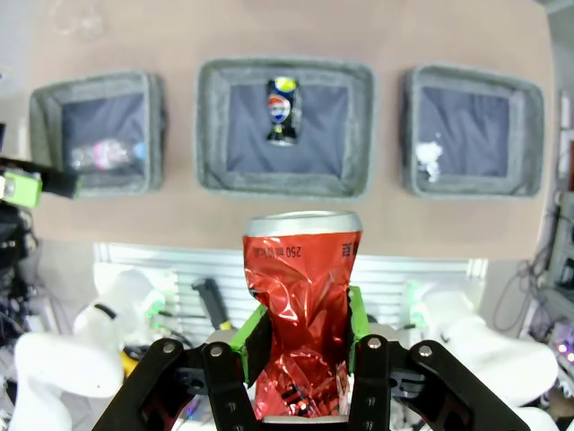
[INFO] the surface at (20, 285) distance from lens: 68.2 in
[INFO] the surface at (201, 246) distance from lens: 24.8 in
[INFO] the surface at (508, 170) distance from lens: 22.0 in
[INFO] the surface at (413, 48) distance from lens: 20.4 in
[INFO] the surface at (39, 295) distance from lens: 68.5 in
[INFO] the surface at (215, 300) distance from lens: 30.9 in
